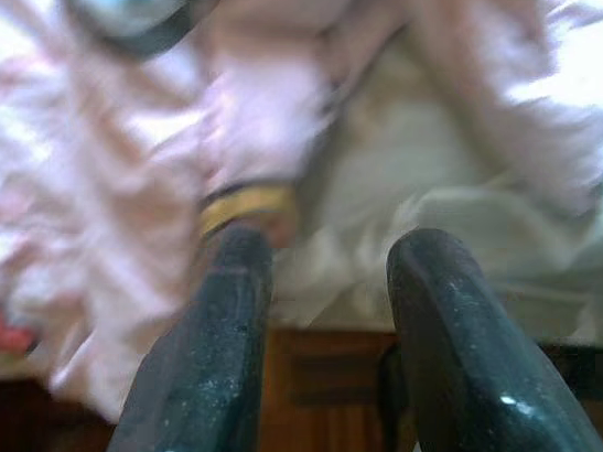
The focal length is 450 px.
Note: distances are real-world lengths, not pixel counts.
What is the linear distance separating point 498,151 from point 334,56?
0.070 m

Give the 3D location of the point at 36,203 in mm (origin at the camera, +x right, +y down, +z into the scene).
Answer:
(-98, -8, 165)

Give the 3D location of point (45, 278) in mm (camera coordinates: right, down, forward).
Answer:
(-100, 21, 174)

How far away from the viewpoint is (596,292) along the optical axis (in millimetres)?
205

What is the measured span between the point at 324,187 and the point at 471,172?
0.184 feet

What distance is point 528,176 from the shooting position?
0.168 m

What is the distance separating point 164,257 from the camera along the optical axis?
153 millimetres

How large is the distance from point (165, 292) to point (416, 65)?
0.123 meters

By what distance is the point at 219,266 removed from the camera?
0.076 meters

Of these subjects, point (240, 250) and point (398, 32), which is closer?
point (240, 250)

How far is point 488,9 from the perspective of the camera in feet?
0.466

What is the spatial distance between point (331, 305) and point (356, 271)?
0.021m

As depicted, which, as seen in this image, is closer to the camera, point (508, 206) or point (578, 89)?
point (578, 89)

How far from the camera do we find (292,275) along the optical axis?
189 mm

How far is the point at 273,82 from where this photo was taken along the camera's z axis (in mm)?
145

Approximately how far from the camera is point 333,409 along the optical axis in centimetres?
85.0

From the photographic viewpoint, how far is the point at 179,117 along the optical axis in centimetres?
13.6

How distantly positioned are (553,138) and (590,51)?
0.094ft

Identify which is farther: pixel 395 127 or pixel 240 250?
pixel 395 127

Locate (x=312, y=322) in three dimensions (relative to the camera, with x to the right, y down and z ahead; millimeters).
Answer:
(5, 44, 205)

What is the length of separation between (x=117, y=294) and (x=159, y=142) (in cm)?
5.9

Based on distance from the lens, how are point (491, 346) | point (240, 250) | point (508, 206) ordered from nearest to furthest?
point (491, 346)
point (240, 250)
point (508, 206)

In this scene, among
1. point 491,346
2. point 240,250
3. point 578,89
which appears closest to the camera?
point 491,346
